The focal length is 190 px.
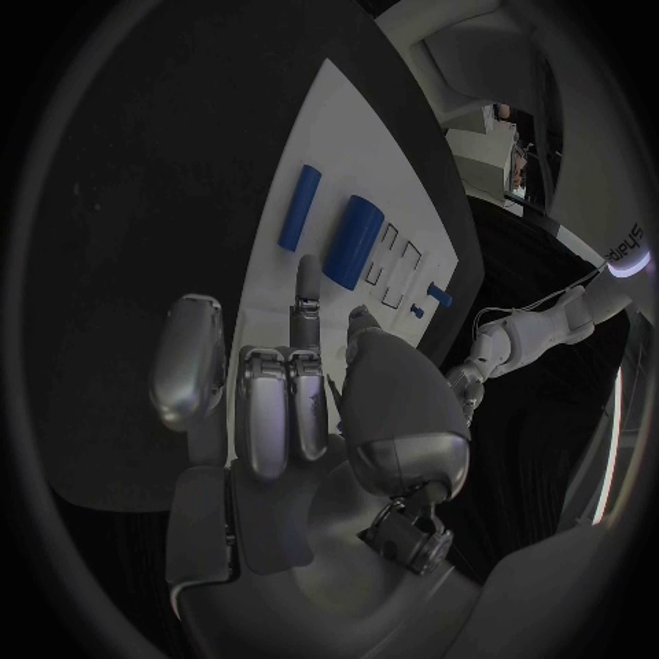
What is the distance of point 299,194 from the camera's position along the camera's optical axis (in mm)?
114

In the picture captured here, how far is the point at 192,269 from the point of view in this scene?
0.363ft

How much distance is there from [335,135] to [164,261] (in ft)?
0.49

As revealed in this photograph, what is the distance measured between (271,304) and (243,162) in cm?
9.2

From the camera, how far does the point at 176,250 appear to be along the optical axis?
99 millimetres

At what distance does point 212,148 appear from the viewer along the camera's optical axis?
83 millimetres

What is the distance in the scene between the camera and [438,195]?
8.31 inches

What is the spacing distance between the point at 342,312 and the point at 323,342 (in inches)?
1.42

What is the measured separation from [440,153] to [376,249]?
163 mm

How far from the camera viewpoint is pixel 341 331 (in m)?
0.21

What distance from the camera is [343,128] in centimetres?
11.5

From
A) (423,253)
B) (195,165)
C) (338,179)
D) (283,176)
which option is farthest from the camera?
(423,253)

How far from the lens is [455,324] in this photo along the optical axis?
1.725ft

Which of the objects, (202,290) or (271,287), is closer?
(202,290)

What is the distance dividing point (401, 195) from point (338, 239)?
10.2 centimetres

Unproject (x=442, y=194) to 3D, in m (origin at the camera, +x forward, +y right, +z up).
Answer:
(0.215, 0.176, 0.161)

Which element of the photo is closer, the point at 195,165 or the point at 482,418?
the point at 195,165

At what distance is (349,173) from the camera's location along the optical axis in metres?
0.14

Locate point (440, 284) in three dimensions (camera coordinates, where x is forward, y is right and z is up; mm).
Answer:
(320, 227, 70)

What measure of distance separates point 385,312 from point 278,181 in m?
0.20

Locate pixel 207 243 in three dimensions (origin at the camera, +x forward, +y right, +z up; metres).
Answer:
(0.110, -0.082, 0.048)

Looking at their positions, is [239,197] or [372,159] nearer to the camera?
[239,197]

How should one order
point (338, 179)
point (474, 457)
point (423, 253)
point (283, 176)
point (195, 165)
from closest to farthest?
point (195, 165), point (283, 176), point (338, 179), point (423, 253), point (474, 457)
